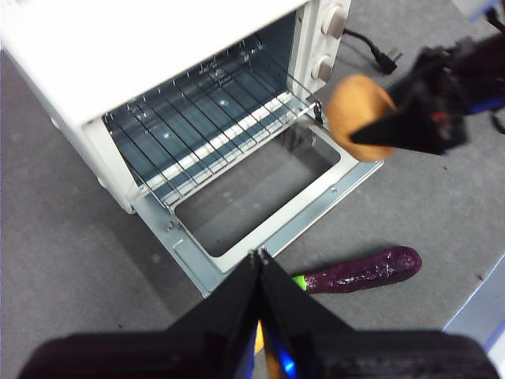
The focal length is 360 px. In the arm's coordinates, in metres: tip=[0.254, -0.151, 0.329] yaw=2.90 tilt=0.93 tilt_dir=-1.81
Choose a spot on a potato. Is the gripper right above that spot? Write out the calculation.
Potato: at (360, 114)
Where the gripper would land: (260, 377)
Offset right in the picture ≈ 0.094 m
Offset up in the picture ≈ 0.197 m
Picture right, in the arm's axes = (cos(yaw), sin(yaw)) = (cos(2.90), sin(2.90)) = (-0.971, 0.239)
Picture up, in the arm's axes = (-sin(yaw), cos(yaw)) = (-0.239, -0.971)
Move = offset right * picture right + offset up * picture up = 0.094 * (-0.971, 0.239) + 0.197 * (-0.239, -0.971) = (-0.138, -0.169) m
New position = tip + move = (0.254, -0.151) + (-0.138, -0.169) = (0.116, -0.320) m
Length of the move = sqrt((-0.138)^2 + (-0.169)^2) = 0.218 m
Lined up (within 0.02 m)? 0.218 >= 0.02, so no
